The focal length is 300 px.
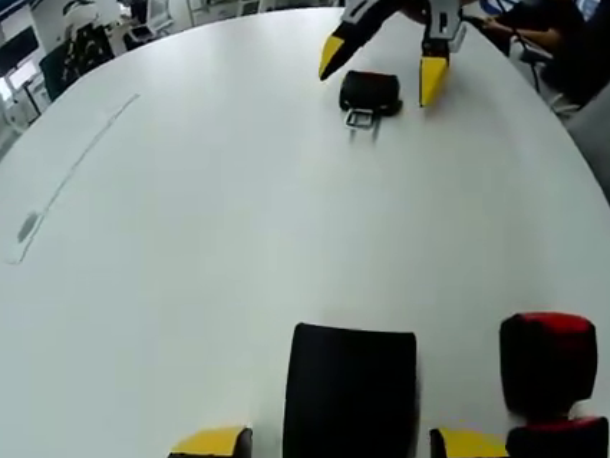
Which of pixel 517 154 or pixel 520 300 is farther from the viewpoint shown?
pixel 517 154

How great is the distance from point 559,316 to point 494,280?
4.7 cm

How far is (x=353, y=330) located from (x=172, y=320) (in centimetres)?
10.8

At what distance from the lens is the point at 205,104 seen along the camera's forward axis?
305 mm

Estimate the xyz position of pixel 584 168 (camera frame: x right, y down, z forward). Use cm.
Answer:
(27.0, -7.8, 20.3)

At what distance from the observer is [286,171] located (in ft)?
0.712

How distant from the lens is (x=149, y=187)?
233mm

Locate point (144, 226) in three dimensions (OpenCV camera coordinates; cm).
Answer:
(-12.1, -0.7, 20.8)

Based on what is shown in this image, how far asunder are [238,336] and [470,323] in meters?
0.123

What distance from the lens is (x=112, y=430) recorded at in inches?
4.83

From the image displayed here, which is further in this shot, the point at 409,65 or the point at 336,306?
the point at 409,65

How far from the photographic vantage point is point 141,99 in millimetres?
362

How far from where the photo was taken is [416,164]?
210mm

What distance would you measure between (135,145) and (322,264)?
0.250 m

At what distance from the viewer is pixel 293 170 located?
218 millimetres

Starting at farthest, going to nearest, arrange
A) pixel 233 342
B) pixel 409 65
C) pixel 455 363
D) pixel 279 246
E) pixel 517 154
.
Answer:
1. pixel 409 65
2. pixel 517 154
3. pixel 279 246
4. pixel 233 342
5. pixel 455 363

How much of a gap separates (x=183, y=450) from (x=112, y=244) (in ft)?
0.582

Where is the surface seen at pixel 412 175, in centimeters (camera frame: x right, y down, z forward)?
(7.4, -3.9, 20.3)

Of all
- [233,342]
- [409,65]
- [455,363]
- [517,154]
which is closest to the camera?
[455,363]

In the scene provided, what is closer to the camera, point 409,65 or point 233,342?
point 233,342

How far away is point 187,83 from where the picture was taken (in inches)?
14.03

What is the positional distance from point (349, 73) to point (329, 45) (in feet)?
0.122

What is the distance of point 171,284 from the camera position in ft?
0.571
